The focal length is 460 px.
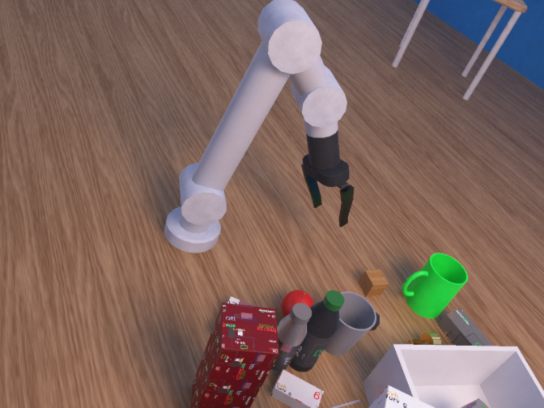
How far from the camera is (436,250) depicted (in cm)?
114.3

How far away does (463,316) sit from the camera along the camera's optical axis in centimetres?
92.6

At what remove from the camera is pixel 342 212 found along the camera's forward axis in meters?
0.905

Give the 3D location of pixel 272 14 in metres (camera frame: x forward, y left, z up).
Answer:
(0.672, -0.001, 0.277)

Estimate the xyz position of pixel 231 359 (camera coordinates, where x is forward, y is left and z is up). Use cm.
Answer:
(54.5, 4.6, -18.3)

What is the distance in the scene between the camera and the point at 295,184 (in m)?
1.178

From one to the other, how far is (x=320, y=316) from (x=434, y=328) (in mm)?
367

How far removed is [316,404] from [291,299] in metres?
0.183

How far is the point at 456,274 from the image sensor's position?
943mm

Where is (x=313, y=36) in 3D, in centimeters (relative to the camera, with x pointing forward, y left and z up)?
(65.6, -6.1, 24.1)

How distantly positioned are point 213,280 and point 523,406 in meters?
0.585

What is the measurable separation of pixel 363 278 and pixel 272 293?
0.672 feet

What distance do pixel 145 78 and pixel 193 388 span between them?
0.962 meters

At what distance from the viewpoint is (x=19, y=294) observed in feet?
2.415

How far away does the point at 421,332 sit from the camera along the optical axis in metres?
0.913

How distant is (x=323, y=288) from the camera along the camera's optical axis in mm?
928

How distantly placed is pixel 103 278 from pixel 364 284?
50.3 cm

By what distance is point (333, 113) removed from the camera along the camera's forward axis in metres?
0.791
